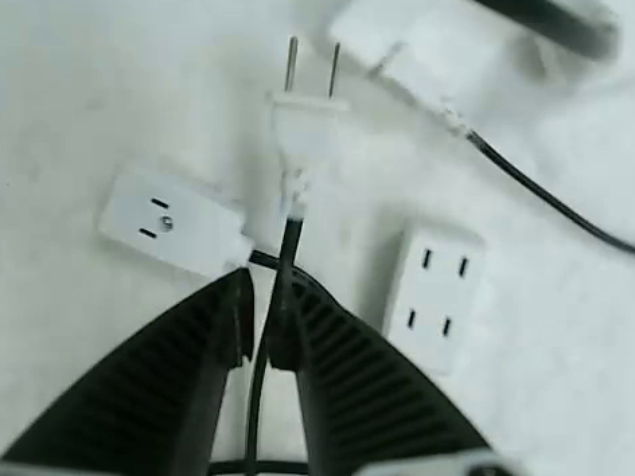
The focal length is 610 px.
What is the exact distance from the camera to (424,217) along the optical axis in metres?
0.227

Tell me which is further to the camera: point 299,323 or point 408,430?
point 299,323

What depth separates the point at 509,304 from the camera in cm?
22.6

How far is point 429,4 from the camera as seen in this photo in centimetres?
21.1

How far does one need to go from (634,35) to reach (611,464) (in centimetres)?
14.8

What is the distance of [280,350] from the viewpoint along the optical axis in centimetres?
12.7

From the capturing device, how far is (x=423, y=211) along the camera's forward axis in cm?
22.6

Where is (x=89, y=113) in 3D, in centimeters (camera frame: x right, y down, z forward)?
(-9.6, -5.2, 24.9)

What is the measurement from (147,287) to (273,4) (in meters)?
0.124

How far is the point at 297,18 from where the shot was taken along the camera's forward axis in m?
0.228

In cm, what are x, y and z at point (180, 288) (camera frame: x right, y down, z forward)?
(-5.6, 2.1, 24.9)

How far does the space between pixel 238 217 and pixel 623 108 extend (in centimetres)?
13.8

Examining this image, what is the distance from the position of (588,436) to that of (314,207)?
127 millimetres

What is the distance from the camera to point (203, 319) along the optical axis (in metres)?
0.116

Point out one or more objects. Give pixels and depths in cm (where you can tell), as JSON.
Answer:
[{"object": "white two-prong plug", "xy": [307, 125]}, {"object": "white double outlet block", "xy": [431, 299], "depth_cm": 21.5}, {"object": "thin black cord", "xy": [287, 237]}, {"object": "white single-socket outlet block", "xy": [168, 222], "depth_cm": 23.2}]

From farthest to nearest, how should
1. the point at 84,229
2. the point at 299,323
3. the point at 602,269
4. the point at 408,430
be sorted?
1. the point at 84,229
2. the point at 602,269
3. the point at 299,323
4. the point at 408,430

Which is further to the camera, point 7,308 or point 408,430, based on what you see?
point 7,308

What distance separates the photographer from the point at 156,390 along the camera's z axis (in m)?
0.097
